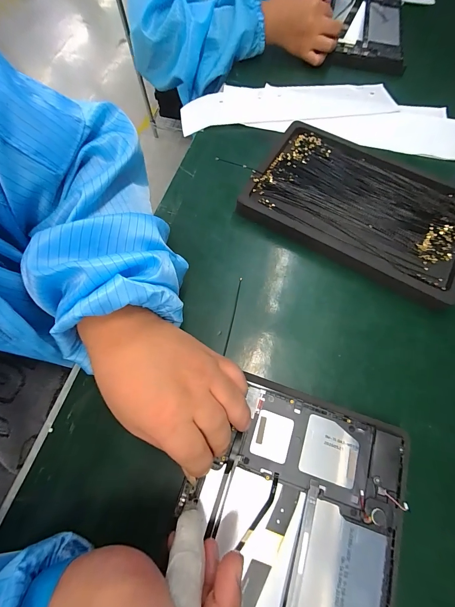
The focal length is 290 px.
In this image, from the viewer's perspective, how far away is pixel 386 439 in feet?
0.707

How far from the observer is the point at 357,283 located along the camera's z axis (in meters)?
0.291

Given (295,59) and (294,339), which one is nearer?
(294,339)

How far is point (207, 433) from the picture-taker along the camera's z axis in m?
0.189

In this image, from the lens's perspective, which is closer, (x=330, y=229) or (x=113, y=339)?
(x=113, y=339)

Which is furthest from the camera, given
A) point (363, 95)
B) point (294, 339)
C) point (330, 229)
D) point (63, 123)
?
point (363, 95)

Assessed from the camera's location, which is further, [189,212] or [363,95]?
[363,95]

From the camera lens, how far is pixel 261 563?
193 mm

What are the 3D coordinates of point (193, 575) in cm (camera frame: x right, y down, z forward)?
(-1.7, 14.2, 15.4)

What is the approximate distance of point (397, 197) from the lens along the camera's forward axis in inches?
12.43

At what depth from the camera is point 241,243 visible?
1.041ft

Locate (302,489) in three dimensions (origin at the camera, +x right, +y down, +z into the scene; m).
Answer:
(0.055, 0.135, 0.208)

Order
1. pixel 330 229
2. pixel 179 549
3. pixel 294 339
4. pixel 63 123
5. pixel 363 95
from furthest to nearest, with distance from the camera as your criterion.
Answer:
pixel 363 95, pixel 330 229, pixel 294 339, pixel 63 123, pixel 179 549

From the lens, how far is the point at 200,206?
1.090 ft

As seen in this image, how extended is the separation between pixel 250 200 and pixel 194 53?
0.947 ft

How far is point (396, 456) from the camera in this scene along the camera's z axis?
21.3 centimetres

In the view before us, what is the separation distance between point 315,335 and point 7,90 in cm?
28.4

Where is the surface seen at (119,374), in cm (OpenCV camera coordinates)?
(-6.6, 4.3, 18.3)

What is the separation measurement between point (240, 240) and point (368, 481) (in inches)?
9.73

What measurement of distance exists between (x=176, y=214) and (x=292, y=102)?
250 mm

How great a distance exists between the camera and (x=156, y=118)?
1408 mm

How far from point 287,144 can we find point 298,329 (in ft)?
0.777

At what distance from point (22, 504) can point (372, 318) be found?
0.336 metres
